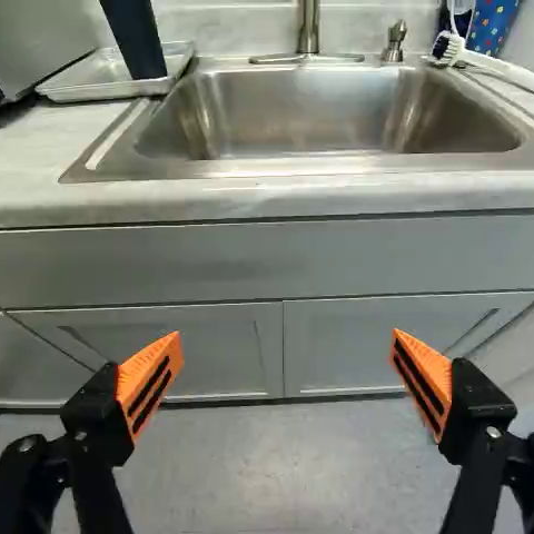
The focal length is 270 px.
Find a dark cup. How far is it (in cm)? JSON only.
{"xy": [135, 38], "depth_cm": 45.2}
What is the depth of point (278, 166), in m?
0.304
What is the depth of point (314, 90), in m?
0.612
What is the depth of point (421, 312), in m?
0.491
